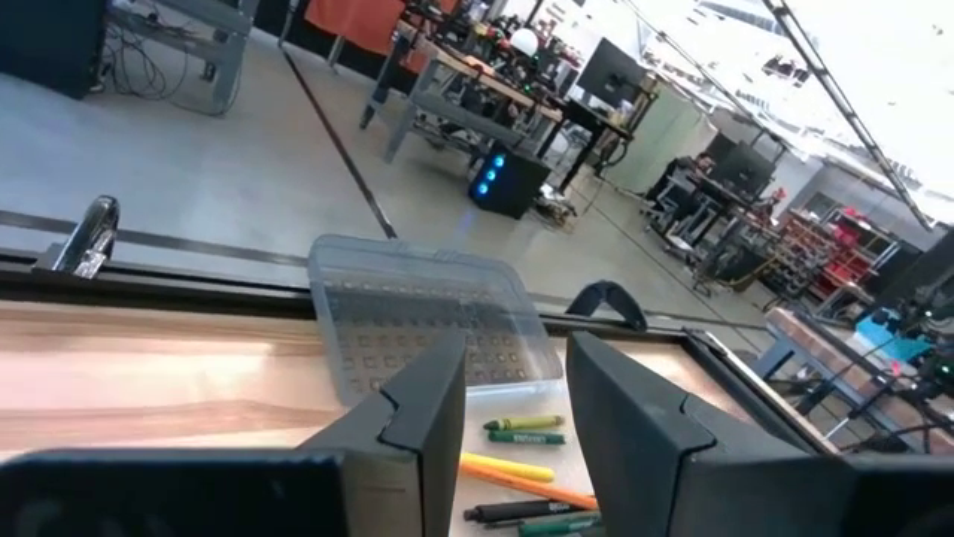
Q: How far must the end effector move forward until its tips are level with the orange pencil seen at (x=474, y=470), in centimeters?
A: 16cm
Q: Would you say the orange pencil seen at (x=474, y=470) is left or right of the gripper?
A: left
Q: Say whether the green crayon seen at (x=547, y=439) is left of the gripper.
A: no
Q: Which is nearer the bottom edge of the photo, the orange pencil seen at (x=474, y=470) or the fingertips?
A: the orange pencil seen at (x=474, y=470)
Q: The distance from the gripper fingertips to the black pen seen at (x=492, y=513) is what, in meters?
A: 0.23m
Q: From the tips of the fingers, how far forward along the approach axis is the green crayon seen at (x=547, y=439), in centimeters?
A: 23cm
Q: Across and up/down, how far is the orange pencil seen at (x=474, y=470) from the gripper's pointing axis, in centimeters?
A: 1cm to the left, 18cm down
